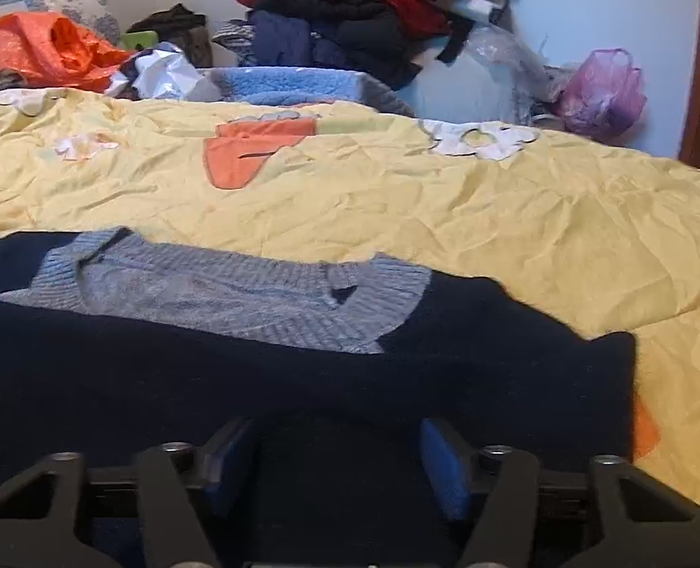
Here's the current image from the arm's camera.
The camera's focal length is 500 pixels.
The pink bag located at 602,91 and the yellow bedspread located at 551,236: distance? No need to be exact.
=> About 156 cm.
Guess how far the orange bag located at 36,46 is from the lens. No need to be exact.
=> About 67 cm.
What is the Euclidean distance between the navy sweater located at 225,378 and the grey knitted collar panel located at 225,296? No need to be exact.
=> About 7 cm.
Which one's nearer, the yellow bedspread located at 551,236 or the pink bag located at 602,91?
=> The yellow bedspread.
